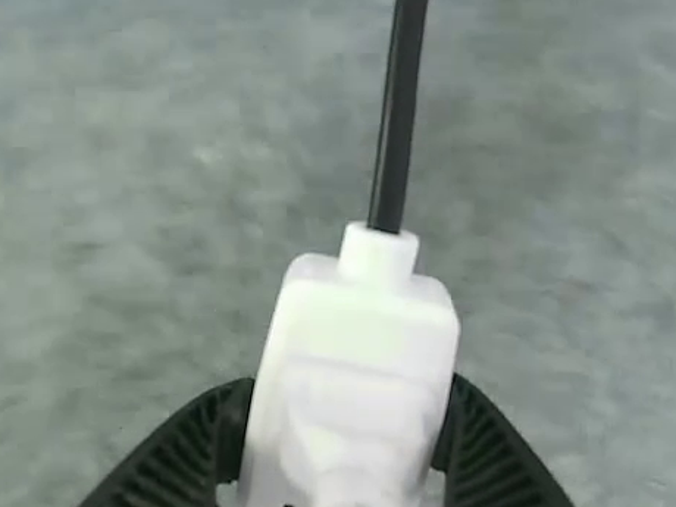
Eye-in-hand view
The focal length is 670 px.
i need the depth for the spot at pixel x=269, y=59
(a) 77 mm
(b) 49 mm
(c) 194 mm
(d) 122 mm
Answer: c
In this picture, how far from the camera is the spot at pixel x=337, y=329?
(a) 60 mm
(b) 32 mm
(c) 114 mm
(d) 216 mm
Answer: c
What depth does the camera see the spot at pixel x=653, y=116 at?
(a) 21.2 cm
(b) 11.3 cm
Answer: a
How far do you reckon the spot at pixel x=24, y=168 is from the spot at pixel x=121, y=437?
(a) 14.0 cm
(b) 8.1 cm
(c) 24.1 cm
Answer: b
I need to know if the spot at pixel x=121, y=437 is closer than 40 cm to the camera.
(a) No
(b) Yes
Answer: b
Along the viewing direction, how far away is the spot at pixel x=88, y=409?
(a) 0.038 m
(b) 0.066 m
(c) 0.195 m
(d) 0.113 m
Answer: c
